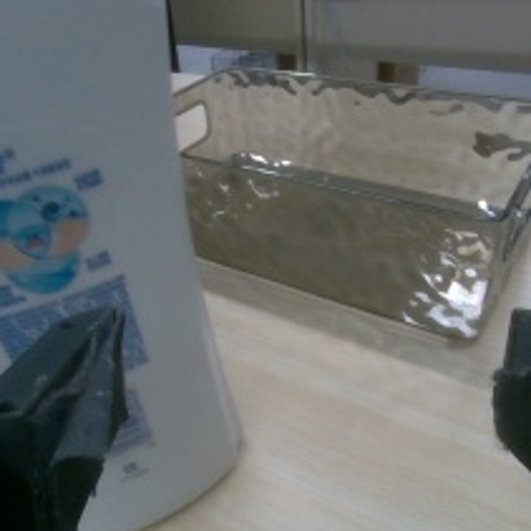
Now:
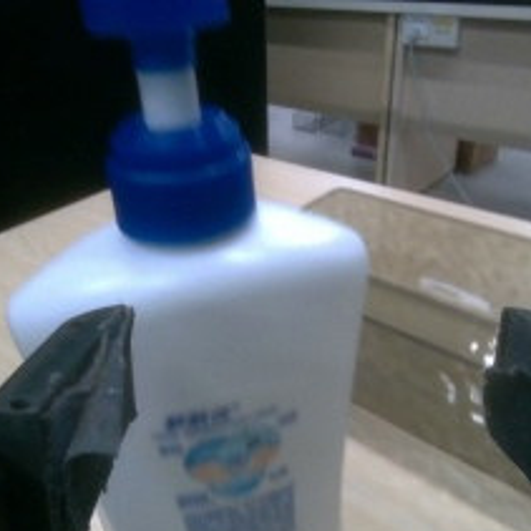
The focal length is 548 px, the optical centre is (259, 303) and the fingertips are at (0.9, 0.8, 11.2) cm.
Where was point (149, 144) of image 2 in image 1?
out of view
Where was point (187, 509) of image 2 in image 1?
out of view
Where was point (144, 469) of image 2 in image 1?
out of view
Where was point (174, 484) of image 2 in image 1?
out of view
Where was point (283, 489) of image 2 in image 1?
[110, 284]
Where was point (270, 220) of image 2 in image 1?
out of view
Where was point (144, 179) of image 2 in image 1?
out of view
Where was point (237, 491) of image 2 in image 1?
[50, 285]
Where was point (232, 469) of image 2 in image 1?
[32, 250]
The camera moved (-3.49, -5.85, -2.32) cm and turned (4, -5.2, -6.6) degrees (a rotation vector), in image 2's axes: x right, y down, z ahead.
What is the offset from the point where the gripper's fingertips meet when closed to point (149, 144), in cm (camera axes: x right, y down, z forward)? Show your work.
Match in image 1: out of view, so can't triangulate
Depth by eye ≈ 12.7 cm
Right of the camera = (x - centre x) · depth / focal length = (149 - 259) · 12.7 / 548 = -2.5 cm
Down from the camera = (y - centre y) · depth / focal length = (144 - 303) · 12.7 / 548 = -3.7 cm
Offset = (right, down, depth) - fingertips = (-2.5, -3.7, 12.7) - (0.9, 0.8, 11.2) = (-3.4, -4.5, 1.5) cm
Between the fingers? no
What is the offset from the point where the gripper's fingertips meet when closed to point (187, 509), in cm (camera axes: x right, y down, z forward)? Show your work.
Match in image 1: out of view, so can't triangulate
Depth by eye ≈ 17.0 cm
Right of the camera = (x - centre x) · depth / focal length = (187 - 259) · 17.0 / 548 = -2.2 cm
Down from the camera = (y - centre y) · depth / focal length = (509 - 303) · 17.0 / 548 = 6.4 cm
Offset = (right, down, depth) - fingertips = (-2.2, 6.4, 17.0) - (0.9, 0.8, 11.2) = (-3.1, 5.6, 5.8) cm
Between the fingers? no
